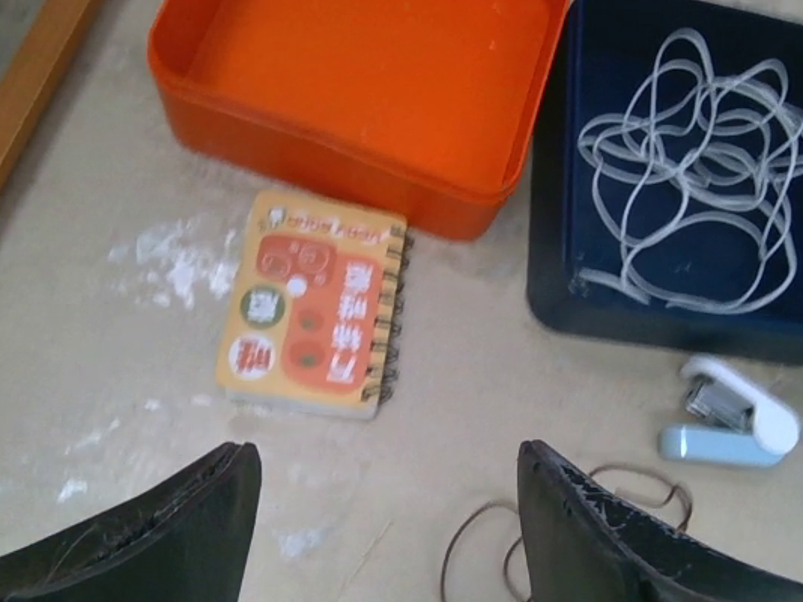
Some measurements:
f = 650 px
<question>On which side should I place a label so it stays clear of the stapler, right or left?</question>
<answer>left</answer>
<question>Sliding the camera sideways to get the stapler out of the shot quickest, which way should it move, right or left?</question>
<answer>left</answer>
